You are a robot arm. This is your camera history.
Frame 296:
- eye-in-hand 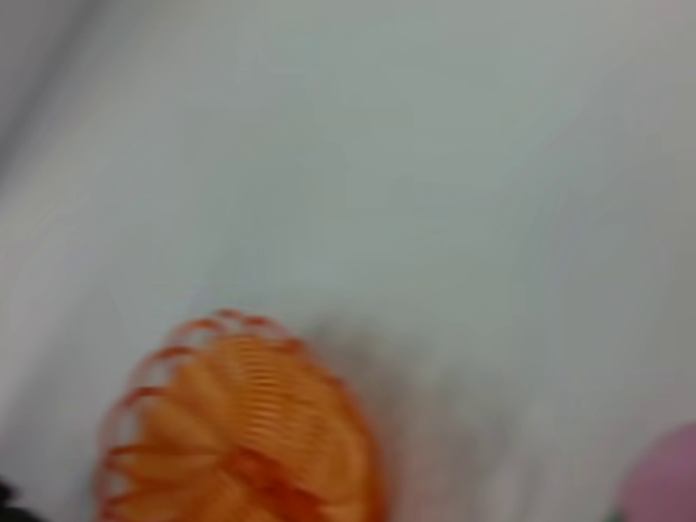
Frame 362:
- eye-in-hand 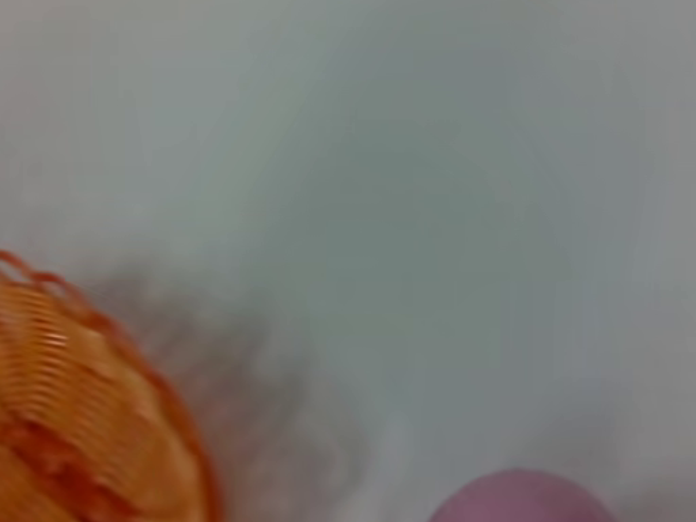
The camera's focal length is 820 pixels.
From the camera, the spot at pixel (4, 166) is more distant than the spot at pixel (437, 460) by 13.0cm.
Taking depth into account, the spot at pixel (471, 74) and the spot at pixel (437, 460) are 14.6cm apart.
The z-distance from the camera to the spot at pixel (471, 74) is 31.9cm.
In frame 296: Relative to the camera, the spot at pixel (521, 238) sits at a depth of 37.0cm.
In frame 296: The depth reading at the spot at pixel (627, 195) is 34.2cm.
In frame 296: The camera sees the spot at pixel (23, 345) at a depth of 67.1cm.
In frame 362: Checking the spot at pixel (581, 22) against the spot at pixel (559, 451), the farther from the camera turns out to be the spot at pixel (581, 22).
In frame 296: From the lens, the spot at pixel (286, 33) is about 63.0cm away.
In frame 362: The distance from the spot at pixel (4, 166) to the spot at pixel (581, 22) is 27.5cm.
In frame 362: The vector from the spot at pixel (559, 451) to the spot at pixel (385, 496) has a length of 5.9cm.
